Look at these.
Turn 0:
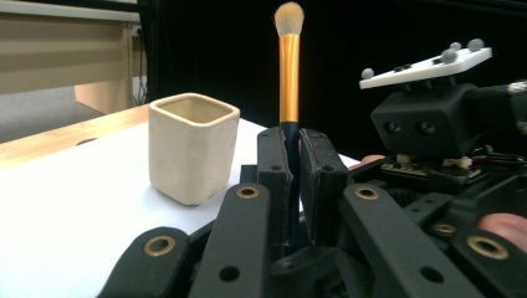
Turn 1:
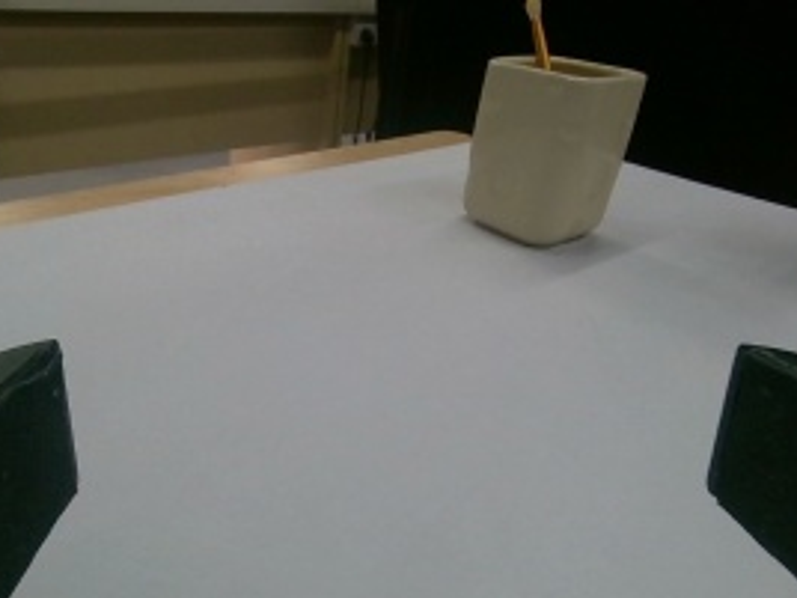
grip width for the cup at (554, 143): 10cm
